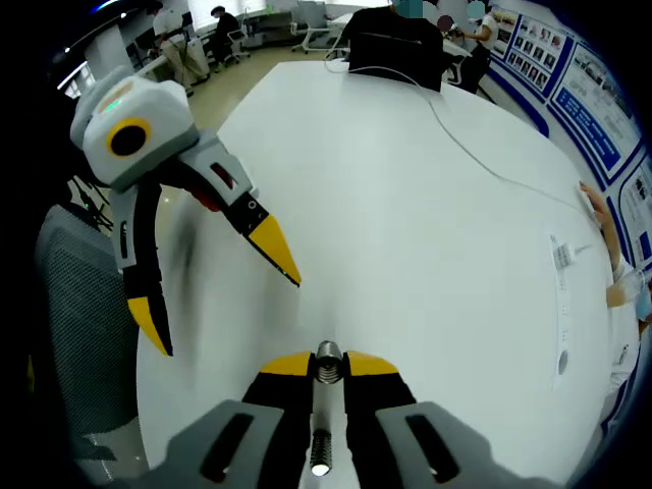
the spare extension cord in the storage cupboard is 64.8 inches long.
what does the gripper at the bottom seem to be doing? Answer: holding a small metal part
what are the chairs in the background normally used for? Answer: sitting on
What distance is there between the spot @ [326, 363] and the surface at [230, 330]? Answer in a sentence. Answer: It's about 4.3 inches.
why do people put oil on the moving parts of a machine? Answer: oil cuts down friction and wear so the parts move smoothly.
Report the depth difference of the surface at [473, 308] with respect to the spot @ [326, 363]. Answer in a sentence. Answer: I'd say 2.8 inches.
Depth reading at the surface at [390, 316]? Answer in a sentence. Answer: That's 7.2 inches.
How much distance separates the camera from the surface at [230, 330]? Tell me briefly. Answer: 6.8 inches.
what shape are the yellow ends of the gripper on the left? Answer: tapered and pointed
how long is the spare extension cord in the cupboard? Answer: the spare extension cord is 64.8 inches long.
